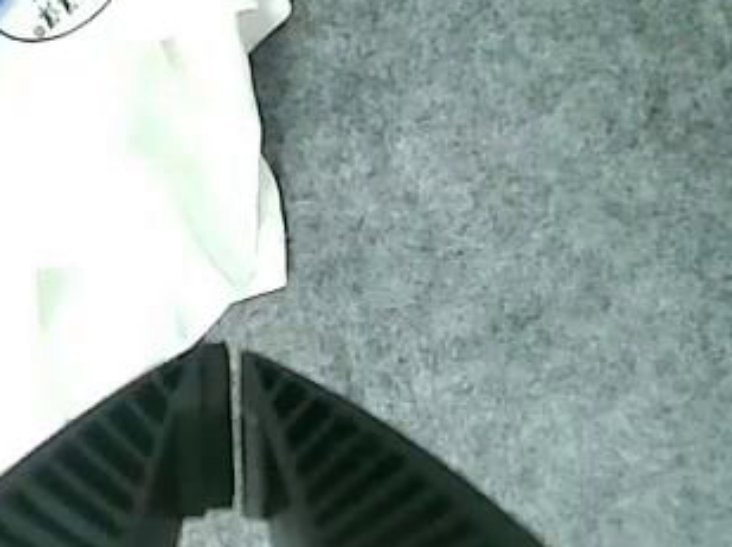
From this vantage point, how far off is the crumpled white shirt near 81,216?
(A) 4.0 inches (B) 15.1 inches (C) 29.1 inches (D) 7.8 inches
D

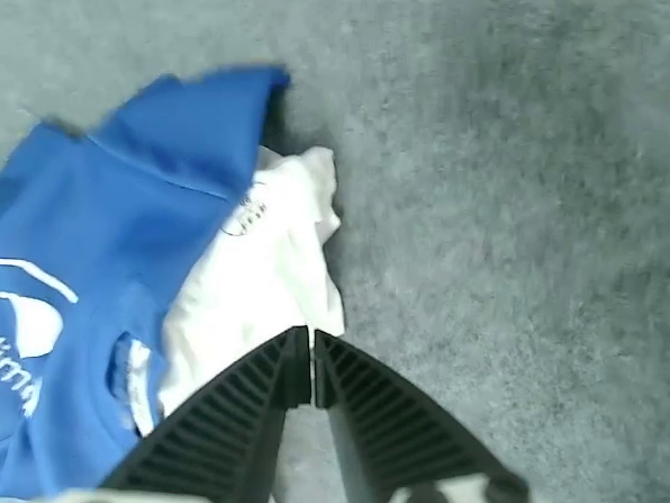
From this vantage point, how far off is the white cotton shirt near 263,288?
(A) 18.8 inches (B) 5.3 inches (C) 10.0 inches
C

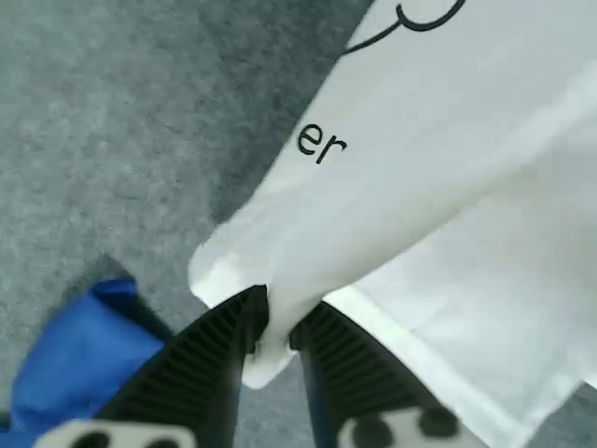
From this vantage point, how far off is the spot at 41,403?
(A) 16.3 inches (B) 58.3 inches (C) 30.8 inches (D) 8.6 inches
D

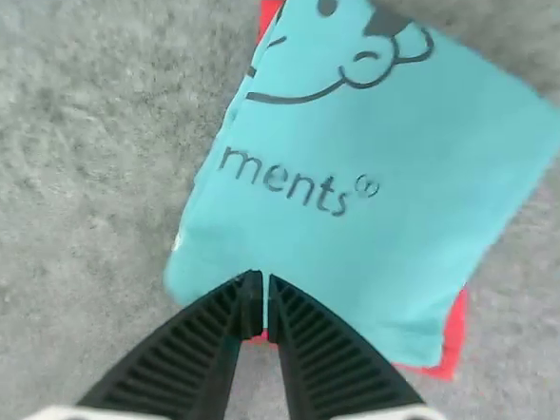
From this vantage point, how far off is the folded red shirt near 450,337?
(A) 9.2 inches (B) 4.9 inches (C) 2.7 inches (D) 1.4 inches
A

